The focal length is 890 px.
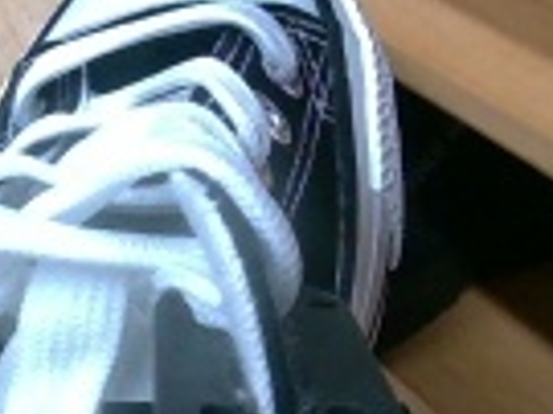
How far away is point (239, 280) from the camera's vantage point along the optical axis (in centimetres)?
9.5

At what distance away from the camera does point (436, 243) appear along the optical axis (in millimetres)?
361

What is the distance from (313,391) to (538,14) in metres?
0.168

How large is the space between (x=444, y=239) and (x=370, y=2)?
0.149 meters

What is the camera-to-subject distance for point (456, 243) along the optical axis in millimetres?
369

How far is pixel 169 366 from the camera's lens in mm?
88

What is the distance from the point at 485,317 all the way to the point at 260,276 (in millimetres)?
309

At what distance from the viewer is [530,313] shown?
0.391 metres

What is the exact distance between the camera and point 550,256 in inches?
16.00

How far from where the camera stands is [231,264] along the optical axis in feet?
0.316

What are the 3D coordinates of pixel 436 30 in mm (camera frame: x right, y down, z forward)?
(37, -41, 226)

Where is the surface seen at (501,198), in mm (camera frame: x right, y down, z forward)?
(87, -2, 369)

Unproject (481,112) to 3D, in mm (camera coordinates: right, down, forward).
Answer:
(44, -20, 209)

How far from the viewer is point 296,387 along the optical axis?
0.289ft

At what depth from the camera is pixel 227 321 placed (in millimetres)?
95
